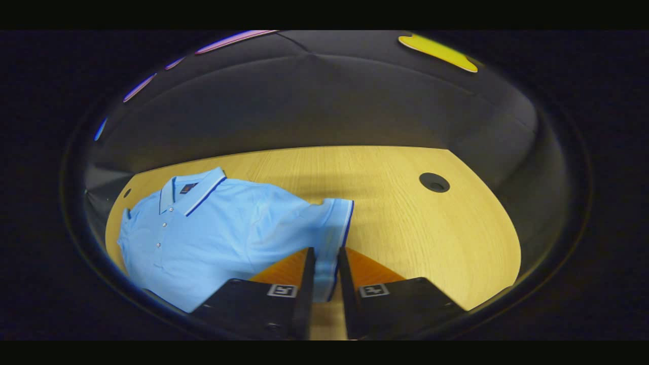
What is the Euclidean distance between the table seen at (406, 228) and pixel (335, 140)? ~0.237 m
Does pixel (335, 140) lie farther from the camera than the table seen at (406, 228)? yes
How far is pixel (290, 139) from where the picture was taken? 0.293 m from the camera.
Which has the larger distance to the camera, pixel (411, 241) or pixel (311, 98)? Pixel (311, 98) sits farther back.
